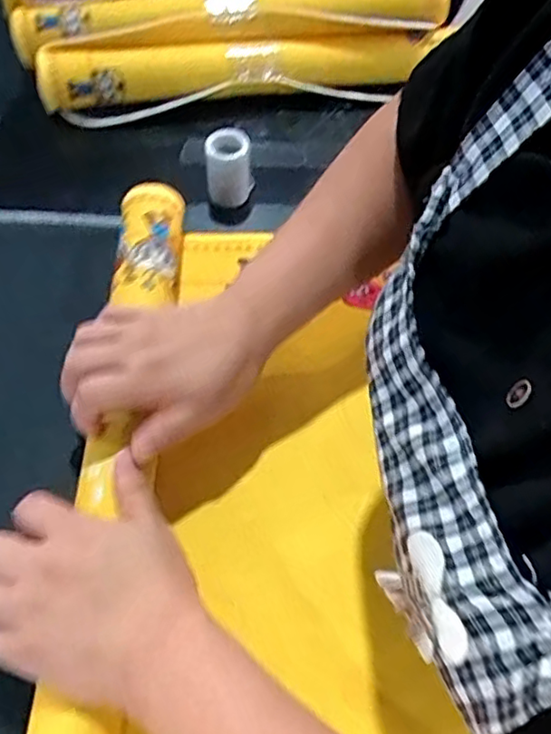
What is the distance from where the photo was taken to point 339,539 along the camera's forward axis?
1.428 ft

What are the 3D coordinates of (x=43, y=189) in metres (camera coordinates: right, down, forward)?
(-0.252, -0.192, 0.657)

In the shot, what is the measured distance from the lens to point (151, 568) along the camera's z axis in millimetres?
341

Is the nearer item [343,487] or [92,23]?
[343,487]

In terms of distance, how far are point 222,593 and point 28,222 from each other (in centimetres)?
36.0

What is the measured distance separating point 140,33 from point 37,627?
628mm

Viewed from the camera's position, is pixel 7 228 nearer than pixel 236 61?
Yes

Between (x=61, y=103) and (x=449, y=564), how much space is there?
69.8 centimetres

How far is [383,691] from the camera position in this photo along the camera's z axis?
1.255 ft

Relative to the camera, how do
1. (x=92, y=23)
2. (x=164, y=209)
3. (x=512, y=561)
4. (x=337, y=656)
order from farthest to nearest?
(x=92, y=23) > (x=164, y=209) > (x=337, y=656) > (x=512, y=561)

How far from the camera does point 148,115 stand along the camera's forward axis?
68.9 cm

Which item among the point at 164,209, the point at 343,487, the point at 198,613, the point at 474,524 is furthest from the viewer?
the point at 164,209

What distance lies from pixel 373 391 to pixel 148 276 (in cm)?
22.6

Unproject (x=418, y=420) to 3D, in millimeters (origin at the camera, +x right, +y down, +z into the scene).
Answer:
(69, 26, 296)

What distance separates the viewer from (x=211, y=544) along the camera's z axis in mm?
423

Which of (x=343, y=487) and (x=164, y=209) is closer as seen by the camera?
(x=343, y=487)

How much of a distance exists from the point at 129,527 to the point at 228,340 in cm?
13.3

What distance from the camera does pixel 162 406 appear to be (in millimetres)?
396

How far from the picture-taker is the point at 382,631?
1.333 feet

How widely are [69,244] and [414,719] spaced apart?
45.4 centimetres

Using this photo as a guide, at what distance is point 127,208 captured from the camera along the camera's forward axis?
0.520 meters

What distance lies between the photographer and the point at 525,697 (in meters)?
0.212

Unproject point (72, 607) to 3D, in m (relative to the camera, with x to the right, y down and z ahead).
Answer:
(-0.107, 0.127, 0.327)
